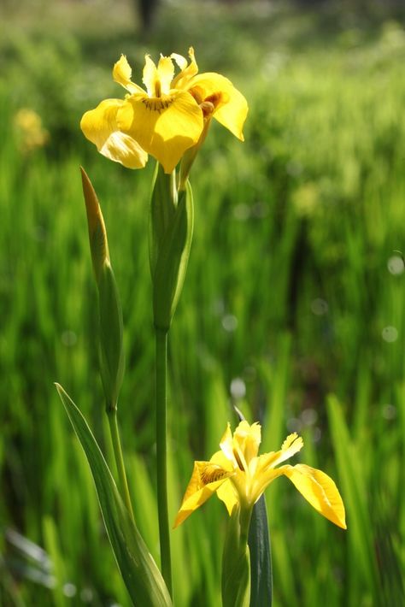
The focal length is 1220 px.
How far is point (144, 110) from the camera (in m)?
0.577
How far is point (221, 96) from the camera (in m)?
0.610
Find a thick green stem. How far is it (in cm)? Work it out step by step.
Position in the image: (163, 459)
Edges: (161, 331), (171, 592)
Size in pixels = √((171 - 161)² + (592 - 331)²) = 261 px
True size ≈ 13.0 cm
Depth = focal length · true size / size in pixels = 1220 · 13.0 / 261 = 60.8 cm
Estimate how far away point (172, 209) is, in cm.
62.2
